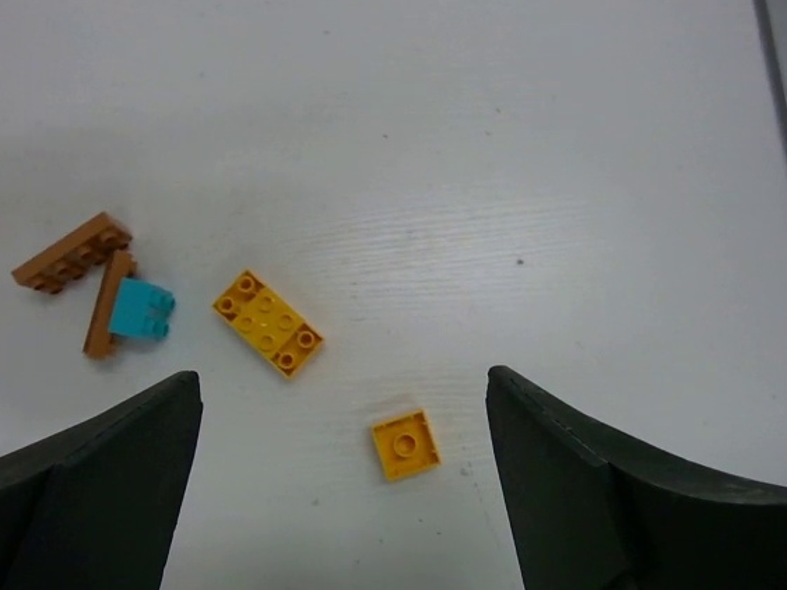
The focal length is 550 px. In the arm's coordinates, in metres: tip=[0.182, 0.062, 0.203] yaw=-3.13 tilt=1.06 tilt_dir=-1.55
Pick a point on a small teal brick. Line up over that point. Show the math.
Small teal brick: at (143, 305)
Spot straight below the gripper: (366, 398)
Offset right in the picture ≈ -0.123 m
Offset up in the picture ≈ 0.052 m
Picture right, in the arm's axes = (cos(yaw), sin(yaw)) = (cos(-3.13), sin(-3.13)) = (-1.000, -0.012)
Picture up, in the arm's axes = (-sin(yaw), cos(yaw)) = (0.012, -1.000)
Move = offset right × picture right + offset up × picture up = -0.123 × (-1.000, -0.012) + 0.052 × (0.012, -1.000) = (0.124, -0.051) m
Target = tip + move = (0.182, 0.062) + (0.124, -0.051) = (0.306, 0.011) m
Distance to move = √(0.124² + (-0.051)²) = 0.134 m
Already lined up (within 0.02 m)? 0.134 ≥ 0.02, so no
